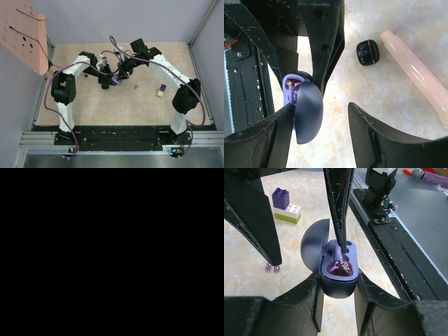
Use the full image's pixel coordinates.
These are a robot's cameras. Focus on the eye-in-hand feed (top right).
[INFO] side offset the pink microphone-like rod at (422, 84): right by 7.1 in
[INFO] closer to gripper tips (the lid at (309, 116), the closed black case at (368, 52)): the lid
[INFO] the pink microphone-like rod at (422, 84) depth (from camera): 10.7 in
